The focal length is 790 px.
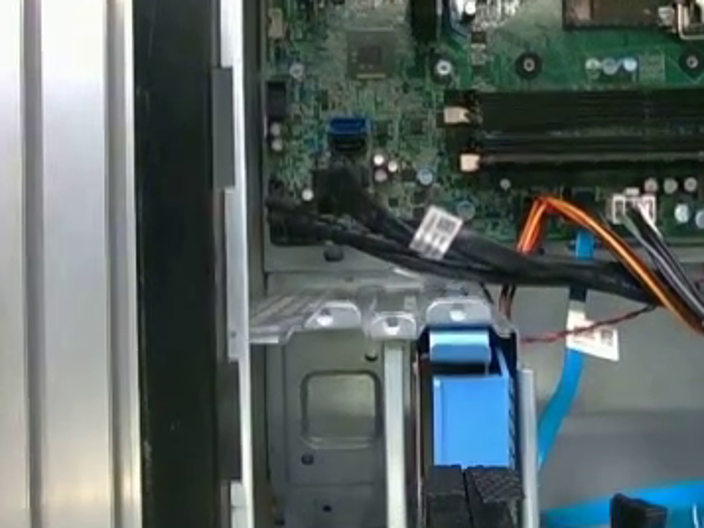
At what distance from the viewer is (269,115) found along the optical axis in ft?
1.125

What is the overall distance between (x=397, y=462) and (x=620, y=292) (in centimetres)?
12.7

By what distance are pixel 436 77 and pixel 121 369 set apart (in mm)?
202

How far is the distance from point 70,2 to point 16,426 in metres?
0.204

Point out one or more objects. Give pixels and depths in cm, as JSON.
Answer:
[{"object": "disk", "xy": [464, 393], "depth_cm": 21.4}]

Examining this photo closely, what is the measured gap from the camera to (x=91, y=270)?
38.3 cm

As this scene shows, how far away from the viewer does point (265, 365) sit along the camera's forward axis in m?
0.372

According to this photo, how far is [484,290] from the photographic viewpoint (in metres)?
0.301

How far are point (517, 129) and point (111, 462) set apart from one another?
246 millimetres

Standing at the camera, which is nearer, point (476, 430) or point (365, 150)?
point (476, 430)

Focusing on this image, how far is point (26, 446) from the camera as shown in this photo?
39.0cm

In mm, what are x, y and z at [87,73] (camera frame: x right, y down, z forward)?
(-126, -91, 377)

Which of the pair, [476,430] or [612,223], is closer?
[476,430]

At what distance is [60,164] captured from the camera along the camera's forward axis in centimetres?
38.1

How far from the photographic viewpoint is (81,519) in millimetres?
391

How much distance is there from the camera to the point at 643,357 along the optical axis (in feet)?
1.200

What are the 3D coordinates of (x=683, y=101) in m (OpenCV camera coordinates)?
(0.147, -0.072, 0.332)

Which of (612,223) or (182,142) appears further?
(612,223)
